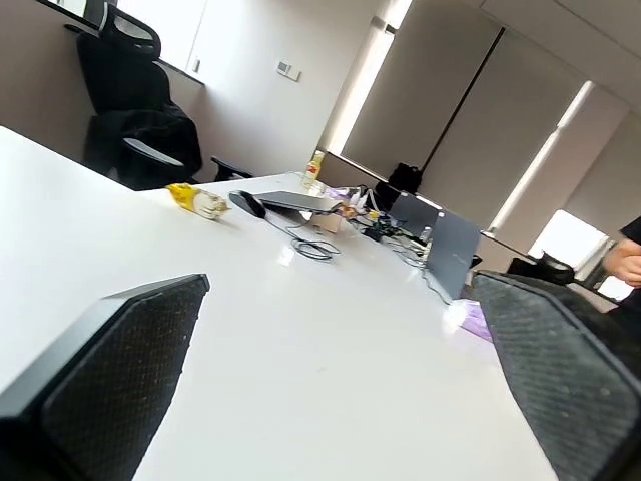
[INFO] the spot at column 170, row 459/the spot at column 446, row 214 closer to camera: the spot at column 170, row 459
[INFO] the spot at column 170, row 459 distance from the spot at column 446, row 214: 103 cm
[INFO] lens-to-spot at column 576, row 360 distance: 6 cm
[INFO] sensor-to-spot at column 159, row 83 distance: 139 cm
